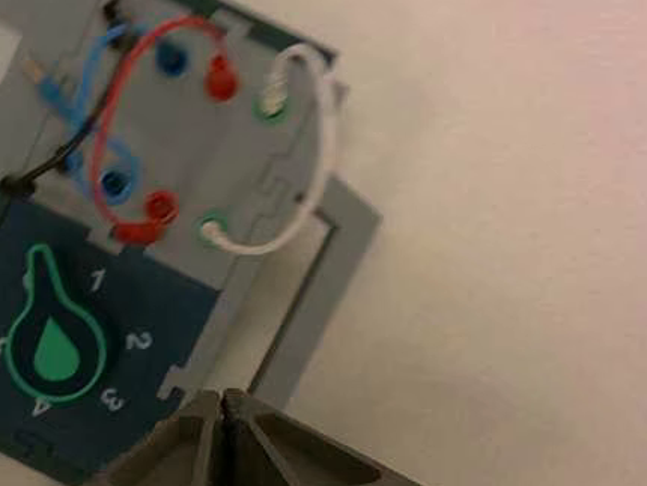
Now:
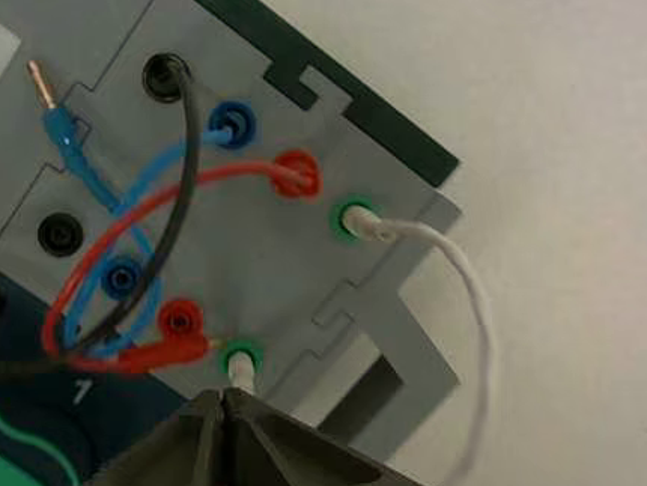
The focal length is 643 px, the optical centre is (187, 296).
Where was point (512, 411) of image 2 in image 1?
[474, 296]
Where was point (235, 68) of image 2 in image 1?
[166, 21]
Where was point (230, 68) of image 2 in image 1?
[163, 21]
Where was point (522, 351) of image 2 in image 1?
[467, 241]
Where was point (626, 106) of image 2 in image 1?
[490, 31]
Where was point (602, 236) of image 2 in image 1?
[504, 134]
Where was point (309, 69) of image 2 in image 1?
[220, 9]
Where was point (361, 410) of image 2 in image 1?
[316, 262]
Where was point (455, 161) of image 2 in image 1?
[333, 53]
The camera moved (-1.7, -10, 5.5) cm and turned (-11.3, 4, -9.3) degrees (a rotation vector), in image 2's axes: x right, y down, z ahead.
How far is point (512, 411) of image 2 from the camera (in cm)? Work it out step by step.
In image 1: (474, 296)
Lens distortion: small
Corrected for the turn = (474, 296) rotated by (11.3, -4, 9.3) degrees = (431, 212)
Parallax in y = 212 - 411 = -199 px
Pixels from centre = 212 - 296 = -84 px
Depth = (focal length · move down - pixels from centre · move ahead) / parallax = (643 · (-10) - (-84) · 5.5) / (-199) = (-6430 - (-462)) / (-199) = -5968 / (-199) = 30.0 cm
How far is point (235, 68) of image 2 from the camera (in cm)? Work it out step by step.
In image 1: (166, 21)
Lens distortion: small
Corrected for the turn = (166, 21) rotated by (11.3, -4, 9.3) degrees = (177, -149)
Parallax in y = -149 - 68 = -217 px
Pixels from centre = -149 - 296 = -445 px
Depth = (focal length · move down - pixels from centre · move ahead) / parallax = (643 · (-10) - (-445) · 5.5) / (-217) = (-6430 - (-2447.5)) / (-217) = -3982.5 / (-217) = 18.4 cm
